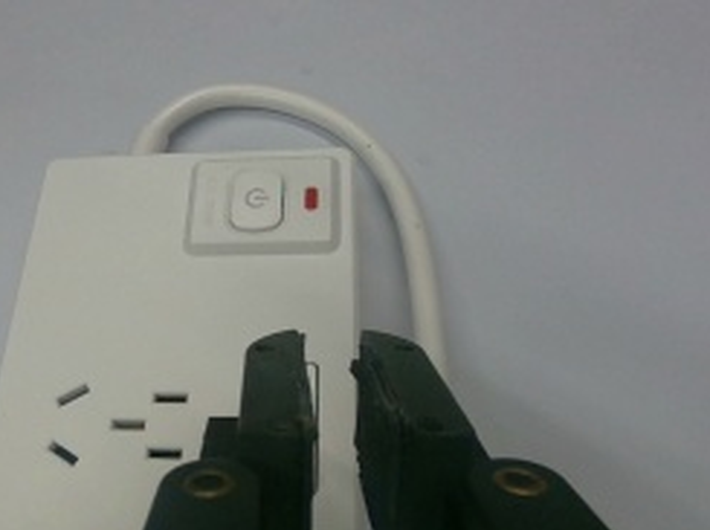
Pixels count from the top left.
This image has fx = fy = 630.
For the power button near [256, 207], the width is 1.3 cm.
